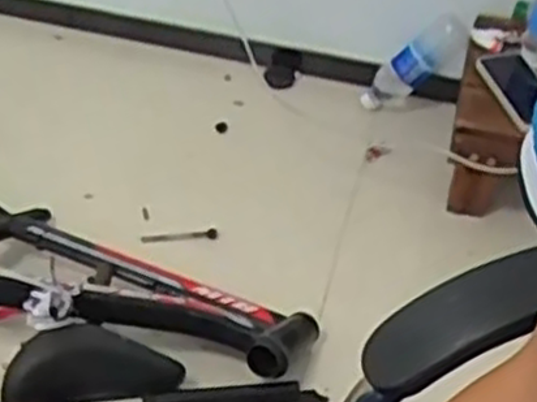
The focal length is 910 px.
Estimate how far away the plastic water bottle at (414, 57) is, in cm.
159.1
